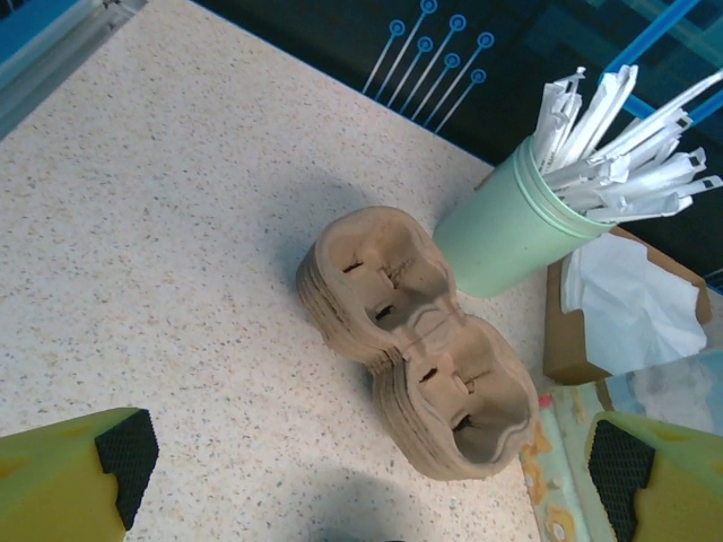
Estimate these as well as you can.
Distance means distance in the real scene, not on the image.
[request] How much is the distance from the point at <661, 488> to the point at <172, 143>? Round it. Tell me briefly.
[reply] Close to 44 centimeters.
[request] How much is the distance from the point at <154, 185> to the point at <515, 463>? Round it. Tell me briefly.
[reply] Close to 42 centimeters.
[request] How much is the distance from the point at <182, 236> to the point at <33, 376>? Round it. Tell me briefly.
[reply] Close to 15 centimeters.
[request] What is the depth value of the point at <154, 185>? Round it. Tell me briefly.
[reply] About 39 centimeters.
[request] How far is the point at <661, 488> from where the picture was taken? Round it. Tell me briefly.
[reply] 7 centimeters, roughly.
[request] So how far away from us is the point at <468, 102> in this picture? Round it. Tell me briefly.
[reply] Close to 55 centimeters.
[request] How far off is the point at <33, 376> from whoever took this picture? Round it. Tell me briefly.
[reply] The point at <33, 376> sits about 29 centimeters away.
